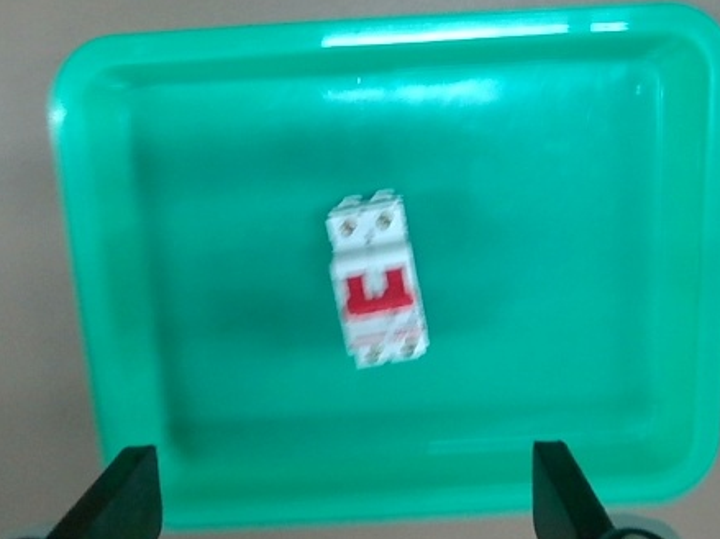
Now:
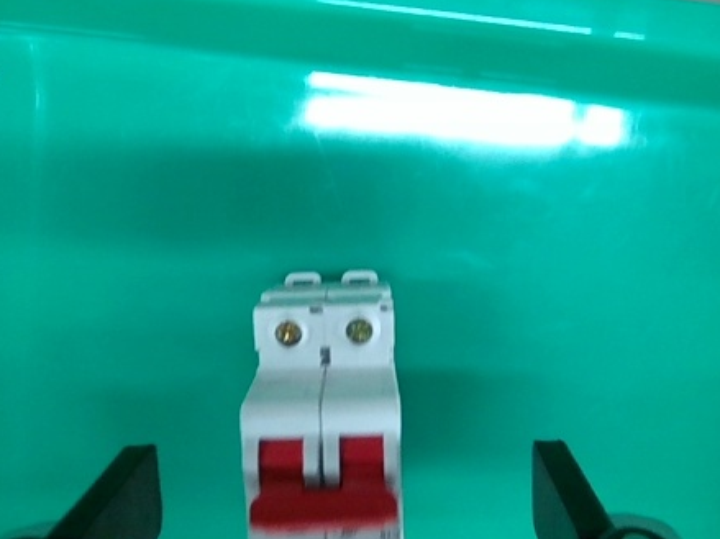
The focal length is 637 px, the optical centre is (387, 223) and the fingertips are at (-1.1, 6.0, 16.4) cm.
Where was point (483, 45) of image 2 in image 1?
[432, 52]
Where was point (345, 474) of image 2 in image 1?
[386, 288]
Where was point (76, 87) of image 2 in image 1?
[203, 111]
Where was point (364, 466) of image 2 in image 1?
[396, 283]
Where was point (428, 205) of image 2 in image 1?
[417, 146]
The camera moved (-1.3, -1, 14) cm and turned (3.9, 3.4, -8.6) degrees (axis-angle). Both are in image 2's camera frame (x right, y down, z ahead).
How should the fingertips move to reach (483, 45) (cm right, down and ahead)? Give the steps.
Same point in image 1: (432, 52)
Lens distortion: small
With the camera's turn undone = (432, 52) rotated by (-3.9, -3.4, 8.6) degrees = (415, 104)
Shift in x = 415 − 483 = -68 px
Pixels from centre = 415 − 387 = 28 px
Depth = (focal length × move right − pixels from centre × move ahead) ÷ shift = (637 × (-1.3) − 28 × 14) ÷ (-68) = (-828.1 − 392) ÷ (-68) = -1220.1 ÷ (-68) = 17.9 cm
Right of the camera = (x − centre x) × depth ÷ focal length = (483 − 387) × 17.9 ÷ 637 = 2.7 cm
Down from the camera = (y − centre y) × depth ÷ focal length = (45 − 223) × 17.9 ÷ 637 = -5.0 cm
From the fingertips = (right, down, depth) − fingertips = (2.7, -5.0, 17.9) − (-1.1, 6.0, 16.4) = (3.8, -11.0, 1.5) cm
Between the fingers? no
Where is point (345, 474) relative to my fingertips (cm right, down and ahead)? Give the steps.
Same point in image 1: (386, 288)
Lens distortion: small
With the camera's turn undone = (386, 288) rotated by (-3.9, -3.4, 8.6) degrees = (335, 328)
Shift in y = 328 − 474 = -146 px
Pixels from centre = 328 − 223 = 105 px
Depth = (focal length × move down − pixels from centre × move ahead) ÷ shift = (637 × (-1) − 105 × 14) ÷ (-146) = (-637 − 1470) ÷ (-146) = -2107 ÷ (-146) = 14.4 cm
Right of the camera = (x − centre x) × depth ÷ focal length = (345 − 387) × 14.4 ÷ 637 = -0.9 cm
Down from the camera = (y − centre y) × depth ÷ focal length = (474 − 223) × 14.4 ÷ 637 = 5.7 cm
From the fingertips = (right, down, depth) − fingertips = (-0.9, 5.7, 14.4) − (-1.1, 6.0, 16.4) = (0.2, -0.3, -2.0) cm
Between the fingers? yes
